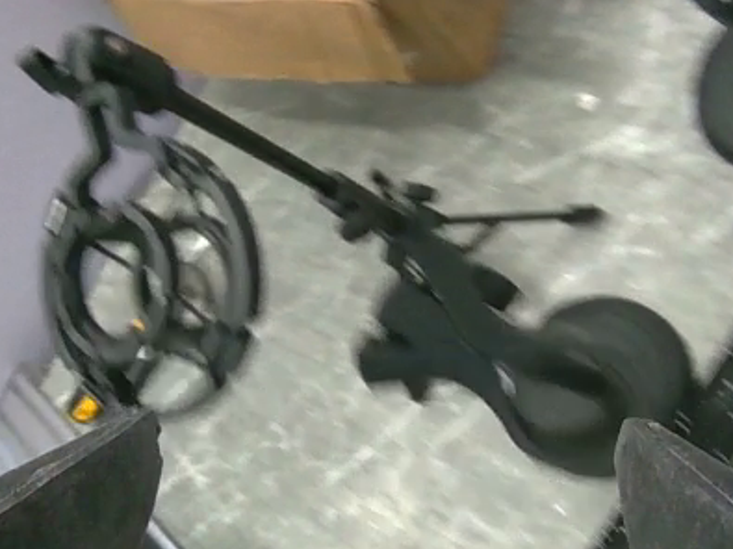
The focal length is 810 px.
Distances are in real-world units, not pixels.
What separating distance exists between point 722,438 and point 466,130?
0.27 m

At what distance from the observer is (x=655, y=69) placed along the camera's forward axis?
1.661ft

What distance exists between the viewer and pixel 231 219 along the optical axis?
0.870ft

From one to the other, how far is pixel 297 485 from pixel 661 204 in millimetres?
314

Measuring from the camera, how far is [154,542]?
0.63 metres

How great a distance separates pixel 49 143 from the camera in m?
0.68

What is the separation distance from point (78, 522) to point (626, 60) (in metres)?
0.49

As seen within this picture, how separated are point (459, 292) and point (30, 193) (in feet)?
1.75

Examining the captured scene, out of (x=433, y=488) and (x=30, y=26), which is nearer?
(x=433, y=488)

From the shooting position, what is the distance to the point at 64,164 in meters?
0.69

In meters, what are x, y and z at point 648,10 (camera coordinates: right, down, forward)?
(0.182, -0.169, 0.518)

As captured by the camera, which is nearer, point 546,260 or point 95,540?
point 95,540

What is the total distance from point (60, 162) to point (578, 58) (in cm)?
42.6

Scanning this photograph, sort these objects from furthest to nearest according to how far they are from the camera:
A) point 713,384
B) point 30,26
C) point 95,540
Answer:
1. point 30,26
2. point 713,384
3. point 95,540

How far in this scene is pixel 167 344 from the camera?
0.27 m

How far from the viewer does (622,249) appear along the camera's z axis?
491mm

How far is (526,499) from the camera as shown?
1.595 ft

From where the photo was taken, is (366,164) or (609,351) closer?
(609,351)

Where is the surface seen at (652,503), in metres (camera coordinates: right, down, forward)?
(0.044, 0.035, 0.120)

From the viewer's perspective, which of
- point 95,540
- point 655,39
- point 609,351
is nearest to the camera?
point 95,540

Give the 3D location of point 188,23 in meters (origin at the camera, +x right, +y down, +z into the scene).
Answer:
(-0.119, -0.168, 0.562)

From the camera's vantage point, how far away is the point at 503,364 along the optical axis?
10.09 inches

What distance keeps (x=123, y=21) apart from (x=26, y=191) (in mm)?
172
